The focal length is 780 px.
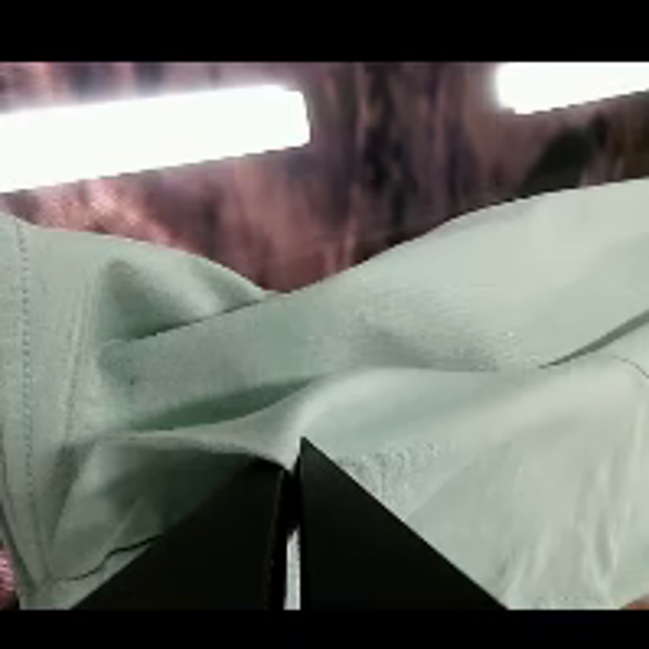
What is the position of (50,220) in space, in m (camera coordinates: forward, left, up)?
(0.198, 0.070, 0.027)

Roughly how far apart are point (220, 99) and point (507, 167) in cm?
11.4

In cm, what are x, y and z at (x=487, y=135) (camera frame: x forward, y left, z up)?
(28.0, -5.7, 6.6)

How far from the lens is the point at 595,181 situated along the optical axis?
313 mm

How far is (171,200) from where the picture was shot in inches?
8.51

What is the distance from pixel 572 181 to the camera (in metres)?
0.305

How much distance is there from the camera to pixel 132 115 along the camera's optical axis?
0.686 feet

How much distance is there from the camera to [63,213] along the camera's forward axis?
0.200m

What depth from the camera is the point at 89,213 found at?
20.4 cm

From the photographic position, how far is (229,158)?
0.738 ft

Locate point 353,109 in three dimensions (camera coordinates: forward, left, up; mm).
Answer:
(248, -9, 67)

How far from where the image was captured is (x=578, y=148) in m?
0.306

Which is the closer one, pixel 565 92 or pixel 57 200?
pixel 57 200

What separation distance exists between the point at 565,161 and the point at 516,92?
1.37 inches

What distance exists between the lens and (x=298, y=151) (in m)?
0.238

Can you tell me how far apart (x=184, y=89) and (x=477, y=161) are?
4.36 inches

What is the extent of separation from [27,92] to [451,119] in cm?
14.0

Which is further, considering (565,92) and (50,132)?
(565,92)

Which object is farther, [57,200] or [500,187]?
[500,187]

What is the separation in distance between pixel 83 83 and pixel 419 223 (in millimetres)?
117

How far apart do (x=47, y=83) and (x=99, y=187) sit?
0.028 m
